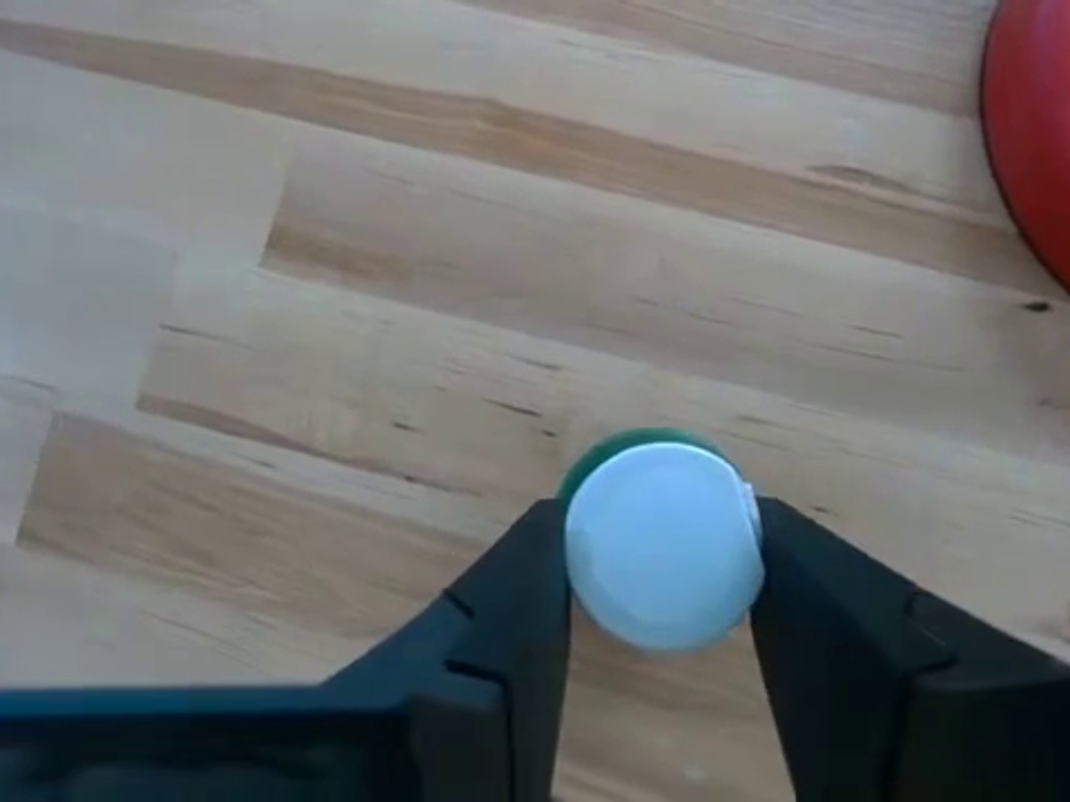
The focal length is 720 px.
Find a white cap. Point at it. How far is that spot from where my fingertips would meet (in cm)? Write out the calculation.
Where the fingertips would meet: at (666, 525), depth ≈ 10.9 cm
White cap: at (663, 515), depth ≈ 9.5 cm
Ahead = object depth - fingertip depth = 9.5 - 10.9 = -1.4 cm
Right of the fingertips ≈ -0.2 cm
Down from the fingertips ≈ -0.4 cm
Straight-line distance = √(ahead² + right² + down²) = √((-1.4)² + (-0.2)² + (-0.4)²) = 1.5 cm
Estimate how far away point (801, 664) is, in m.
0.08
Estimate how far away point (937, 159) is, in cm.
20.3
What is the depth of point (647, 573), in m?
0.09
